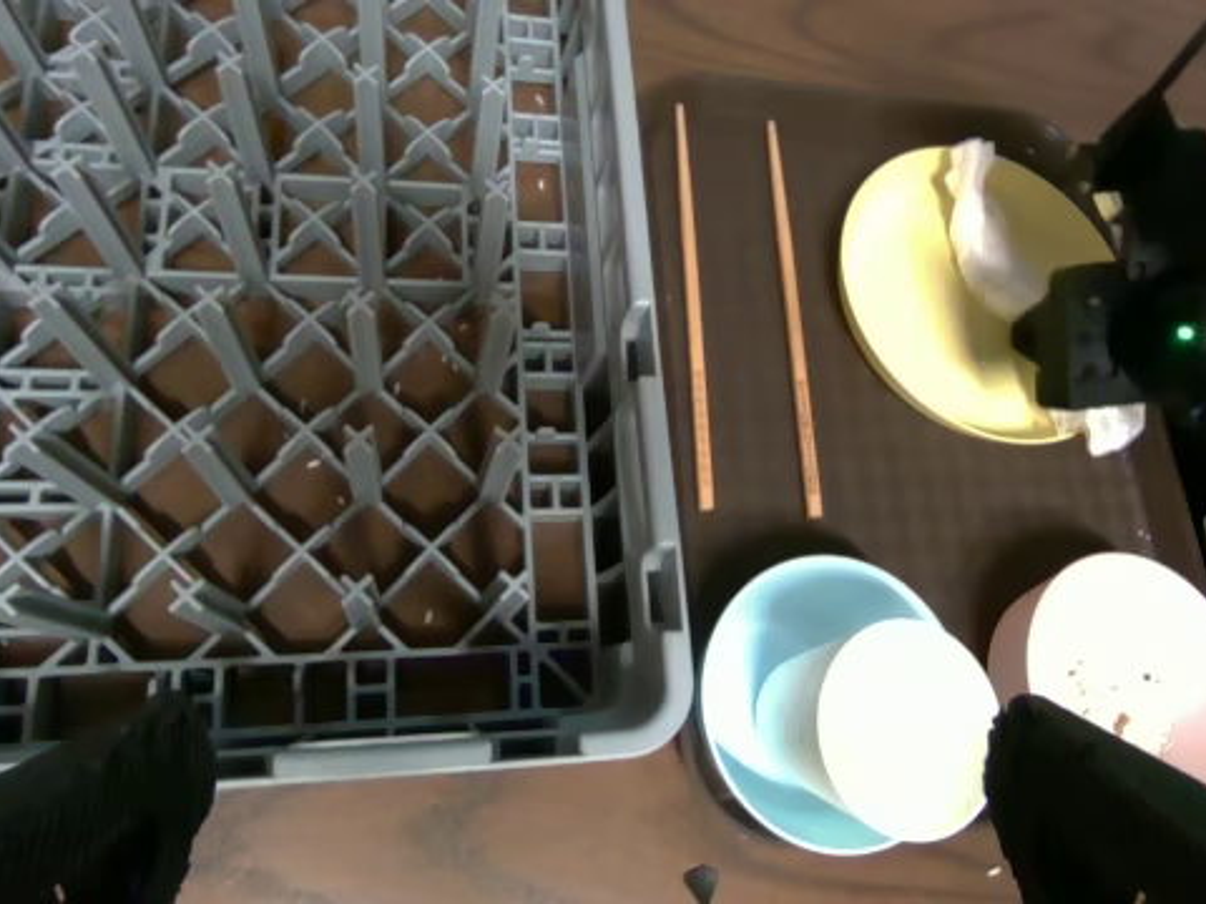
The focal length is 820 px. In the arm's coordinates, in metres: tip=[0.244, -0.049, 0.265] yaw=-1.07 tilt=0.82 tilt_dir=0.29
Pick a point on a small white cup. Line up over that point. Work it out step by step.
Small white cup: at (875, 706)
Spot straight below the gripper: (464, 739)
Error right in the image ≈ 0.148 m
Error up in the image ≈ 0.012 m
Image right, in the arm's axes = (cos(yaw), sin(yaw)) = (cos(-1.07), sin(-1.07)) = (0.480, -0.877)
Image up, in the arm's axes = (-sin(yaw), cos(yaw)) = (0.877, 0.480)
Move = error right × image right + error up × image up = 0.148 × (0.480, -0.877) + 0.012 × (0.877, 0.480) = (0.082, -0.124) m
New position = tip + move = (0.244, -0.049) + (0.082, -0.124) = (0.326, -0.173) m
Length of the move = √(0.082² + (-0.124)²) = 0.149 m
Lined up before the move (within 0.02 m)? 0.149 ≥ 0.02, so no
